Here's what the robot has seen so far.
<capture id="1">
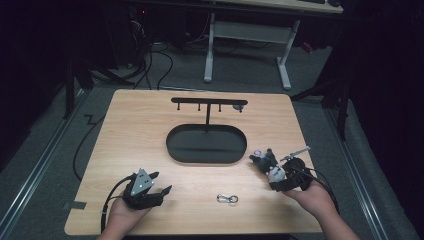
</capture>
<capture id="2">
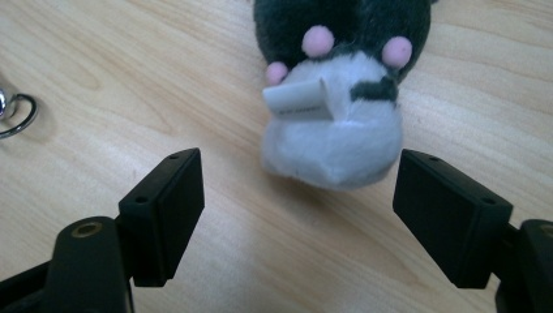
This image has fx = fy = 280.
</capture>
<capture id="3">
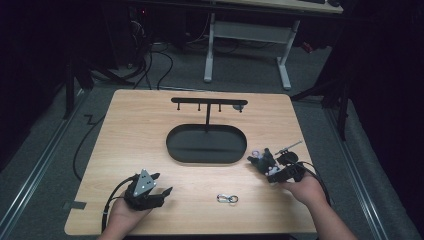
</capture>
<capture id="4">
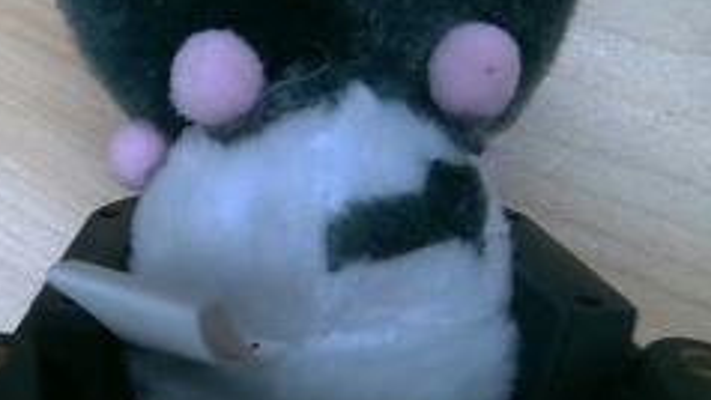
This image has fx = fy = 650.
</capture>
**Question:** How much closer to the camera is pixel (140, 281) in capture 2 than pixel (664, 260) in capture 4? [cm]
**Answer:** 5.0 cm.

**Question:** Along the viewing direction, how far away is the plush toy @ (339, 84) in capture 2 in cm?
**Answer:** 9.0 cm.

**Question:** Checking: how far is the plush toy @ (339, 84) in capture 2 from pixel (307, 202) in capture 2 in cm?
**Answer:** 6.8 cm.

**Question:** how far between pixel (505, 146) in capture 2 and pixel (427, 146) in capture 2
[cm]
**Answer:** 3.7 cm.

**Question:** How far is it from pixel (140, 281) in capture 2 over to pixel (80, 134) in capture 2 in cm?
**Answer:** 11.6 cm.

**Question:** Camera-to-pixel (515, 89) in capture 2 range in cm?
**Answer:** 13.7 cm.

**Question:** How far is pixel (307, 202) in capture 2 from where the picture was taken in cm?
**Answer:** 14.1 cm.

